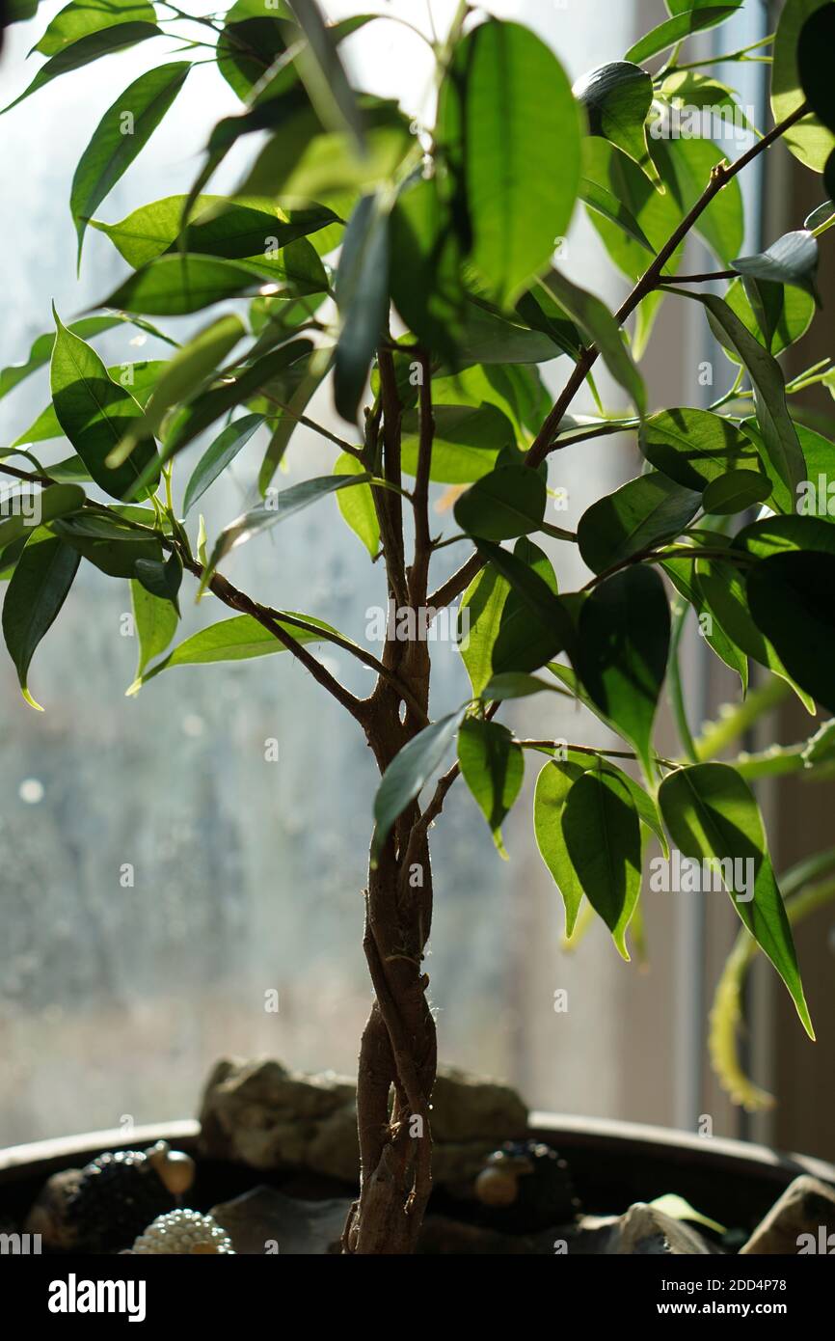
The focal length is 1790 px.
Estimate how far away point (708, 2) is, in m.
0.54
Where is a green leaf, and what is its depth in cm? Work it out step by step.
Pixel: (511, 151)
Opposite edges: (502, 23), (519, 294)
Apparent size = sqrt((519 - 502)^2 + (294 - 23)^2) = 272 px
True size ≈ 5.8 cm
Distance = focal length * true size / apparent size = 1790 * 5.8 / 272 = 38.2 cm
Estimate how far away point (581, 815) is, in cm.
51.1
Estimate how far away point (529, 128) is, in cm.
38.4
